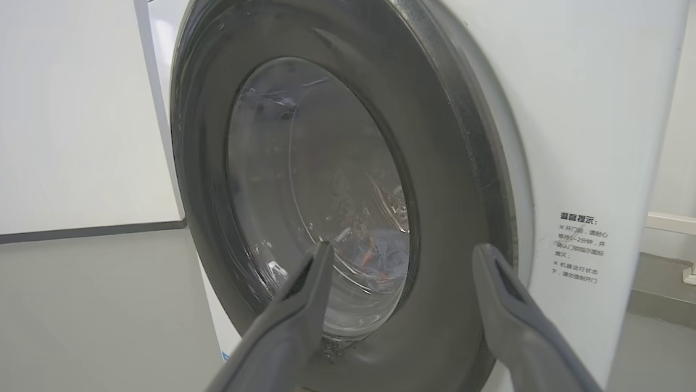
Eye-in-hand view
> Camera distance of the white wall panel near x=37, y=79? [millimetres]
approximately 1334 millimetres
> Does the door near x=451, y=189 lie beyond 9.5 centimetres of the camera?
yep
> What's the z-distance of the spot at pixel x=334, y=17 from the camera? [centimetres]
approximately 24.6 centimetres
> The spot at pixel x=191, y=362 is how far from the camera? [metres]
approximately 0.818 metres
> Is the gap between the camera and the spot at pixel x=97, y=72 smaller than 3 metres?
yep
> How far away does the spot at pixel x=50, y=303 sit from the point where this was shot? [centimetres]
approximately 109.6 centimetres
